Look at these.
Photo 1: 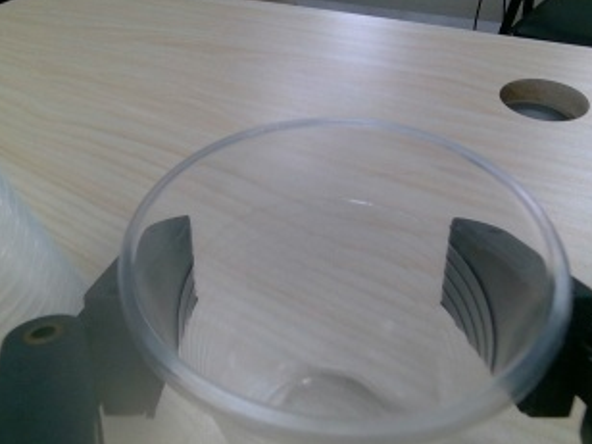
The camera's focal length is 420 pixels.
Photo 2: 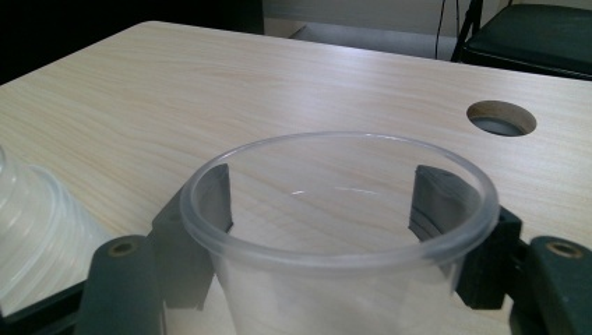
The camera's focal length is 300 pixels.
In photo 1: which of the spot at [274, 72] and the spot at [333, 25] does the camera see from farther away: spot at [333, 25]
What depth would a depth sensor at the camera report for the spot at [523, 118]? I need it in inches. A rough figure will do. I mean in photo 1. 10
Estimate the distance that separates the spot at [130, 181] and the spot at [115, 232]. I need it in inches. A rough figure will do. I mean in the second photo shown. 2
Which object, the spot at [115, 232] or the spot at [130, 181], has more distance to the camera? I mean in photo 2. spot at [130, 181]
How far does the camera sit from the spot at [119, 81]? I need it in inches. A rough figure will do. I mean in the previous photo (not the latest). 12
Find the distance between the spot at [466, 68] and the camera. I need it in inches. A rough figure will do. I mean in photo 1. 12
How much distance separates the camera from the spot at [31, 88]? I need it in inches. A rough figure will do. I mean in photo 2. 15
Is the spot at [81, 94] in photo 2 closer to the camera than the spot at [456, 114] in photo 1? no
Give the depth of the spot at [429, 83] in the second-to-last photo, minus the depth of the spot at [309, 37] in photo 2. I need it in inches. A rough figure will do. -53
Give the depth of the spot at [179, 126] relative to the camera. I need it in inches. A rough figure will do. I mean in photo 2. 11
